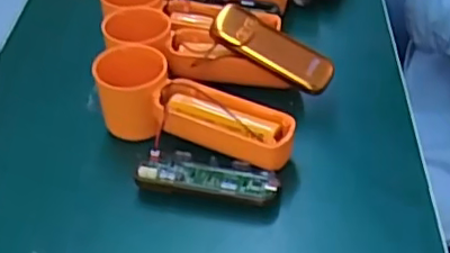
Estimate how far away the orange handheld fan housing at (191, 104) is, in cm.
40.3
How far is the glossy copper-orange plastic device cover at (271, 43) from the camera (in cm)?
42.1
